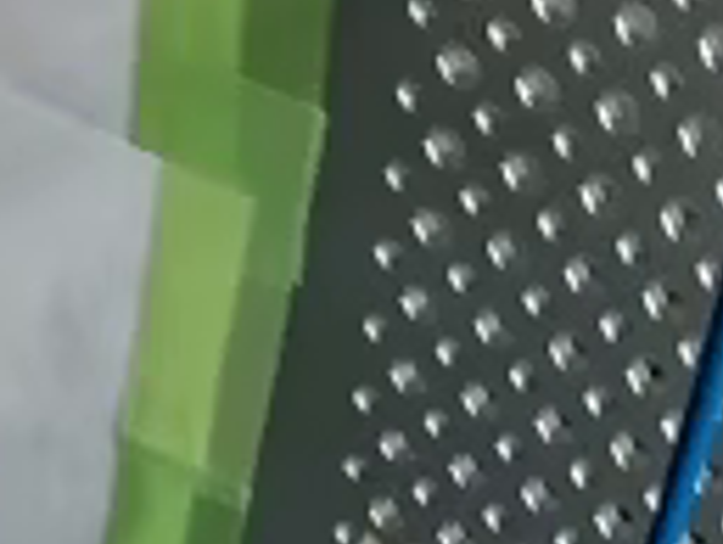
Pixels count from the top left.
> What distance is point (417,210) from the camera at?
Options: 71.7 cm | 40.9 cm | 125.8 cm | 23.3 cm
40.9 cm
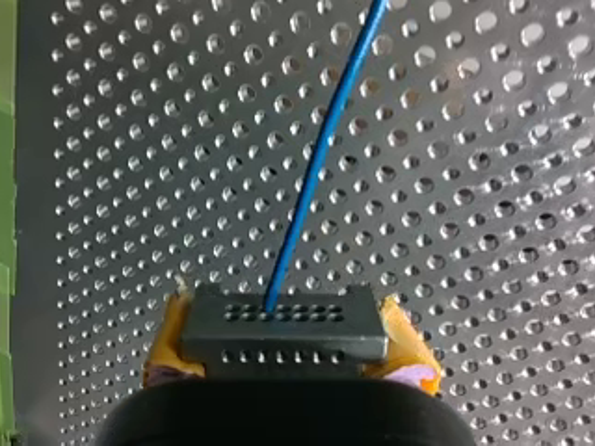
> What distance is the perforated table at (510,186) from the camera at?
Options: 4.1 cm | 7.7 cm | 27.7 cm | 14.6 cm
27.7 cm
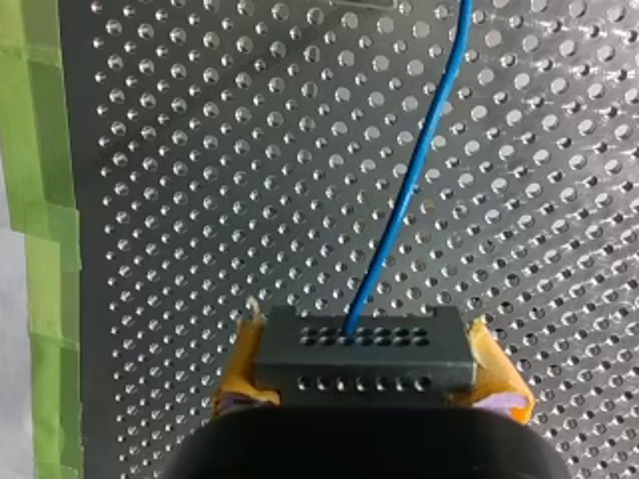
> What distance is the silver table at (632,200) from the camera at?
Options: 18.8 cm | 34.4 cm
34.4 cm
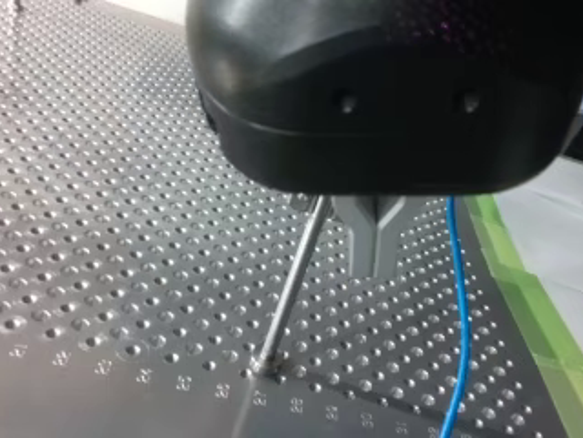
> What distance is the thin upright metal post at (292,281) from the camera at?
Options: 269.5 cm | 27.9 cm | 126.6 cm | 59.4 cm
27.9 cm
